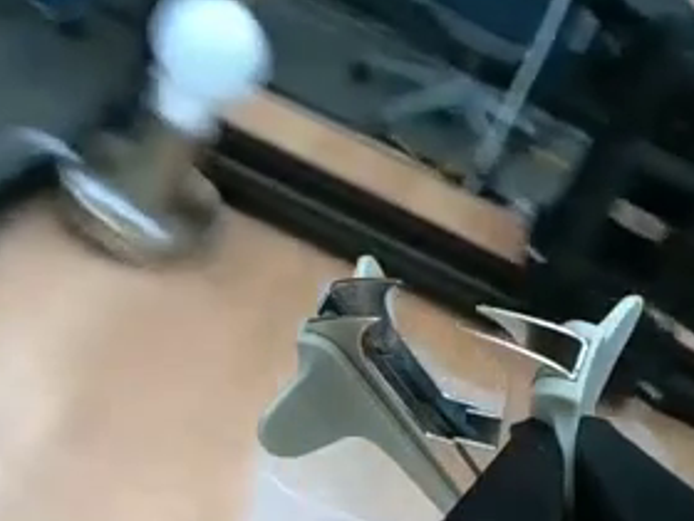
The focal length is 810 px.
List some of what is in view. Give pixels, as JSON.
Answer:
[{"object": "pale staple remover", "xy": [365, 368]}]

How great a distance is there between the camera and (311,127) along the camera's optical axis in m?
0.71

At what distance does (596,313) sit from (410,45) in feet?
8.14

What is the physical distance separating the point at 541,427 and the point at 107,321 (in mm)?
401

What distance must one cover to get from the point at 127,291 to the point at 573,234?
0.992 feet

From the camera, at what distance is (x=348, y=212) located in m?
0.61

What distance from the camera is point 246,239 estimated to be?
22.32 inches

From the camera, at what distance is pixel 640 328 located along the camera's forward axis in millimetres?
554

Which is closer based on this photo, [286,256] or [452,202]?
[286,256]

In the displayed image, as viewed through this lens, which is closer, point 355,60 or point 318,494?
point 318,494

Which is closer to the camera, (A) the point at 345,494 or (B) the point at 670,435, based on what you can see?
(A) the point at 345,494

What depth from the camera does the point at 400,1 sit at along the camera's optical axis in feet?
9.40

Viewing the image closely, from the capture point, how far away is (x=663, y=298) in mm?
359

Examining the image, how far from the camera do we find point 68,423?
407mm

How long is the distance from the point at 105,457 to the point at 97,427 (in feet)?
0.06

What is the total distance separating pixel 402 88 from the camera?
9.334ft

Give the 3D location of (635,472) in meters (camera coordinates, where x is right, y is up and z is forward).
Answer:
(0.031, -0.023, 0.081)

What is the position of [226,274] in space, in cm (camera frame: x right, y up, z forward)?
(-7.4, -1.0, 53.2)
